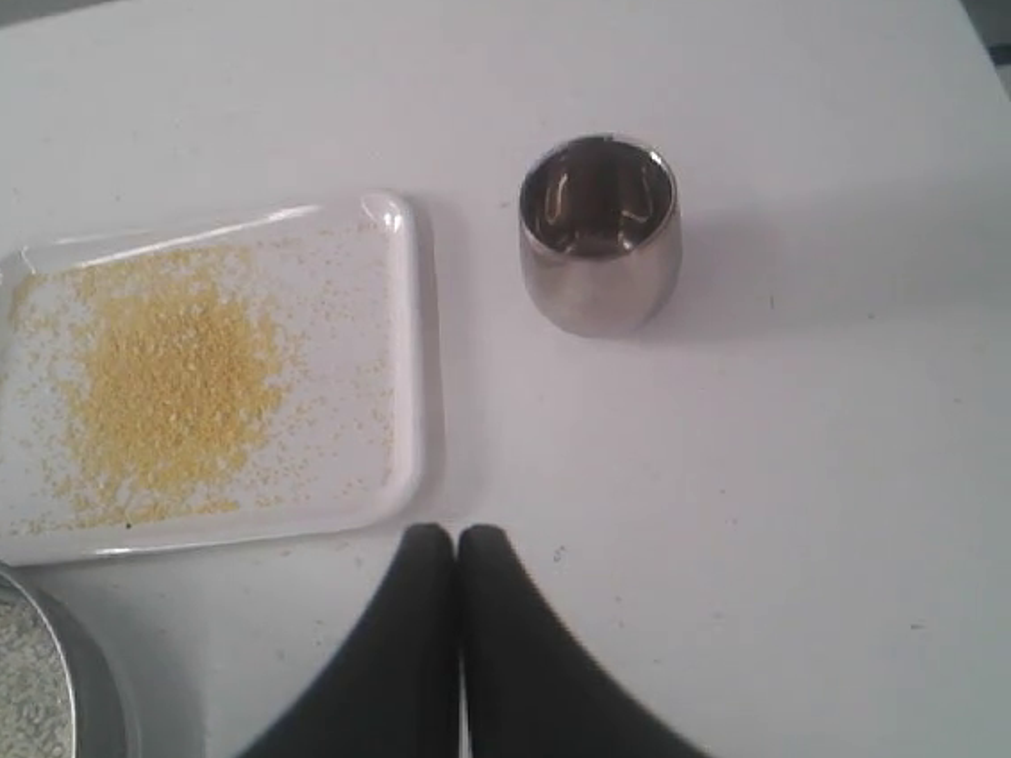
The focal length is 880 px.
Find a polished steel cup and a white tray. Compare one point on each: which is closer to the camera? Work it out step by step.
Polished steel cup: at (601, 220), depth ≈ 44.1 cm
White tray: at (329, 265), depth ≈ 50.0 cm
Compare the depths: 44.1 < 50.0
Answer: polished steel cup
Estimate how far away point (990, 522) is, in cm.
37.1
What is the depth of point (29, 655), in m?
0.422
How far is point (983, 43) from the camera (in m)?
0.503
